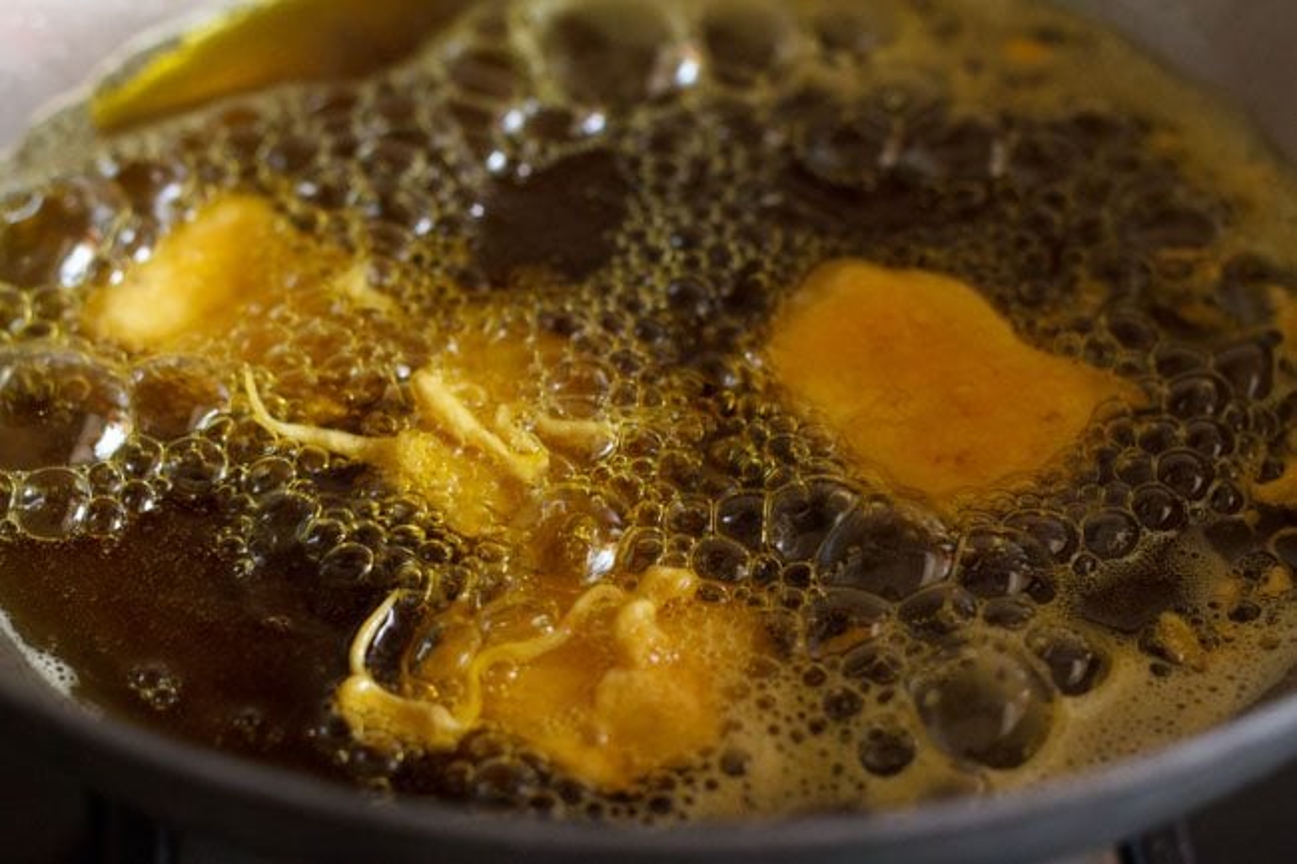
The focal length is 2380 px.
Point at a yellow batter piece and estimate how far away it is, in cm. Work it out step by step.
Pixel: (928, 382)
Opposite edges: (777, 322), (1076, 437)
Span in pixels = √((1076 - 777)² + (437 - 322)²) = 320 px
Actual span ≈ 5.2 cm
Depth = focal length × actual span / span in pixels = 2380 × 5.2 / 320 = 38.7 cm
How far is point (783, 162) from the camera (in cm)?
43.6
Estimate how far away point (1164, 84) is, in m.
0.454
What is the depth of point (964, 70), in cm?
45.8
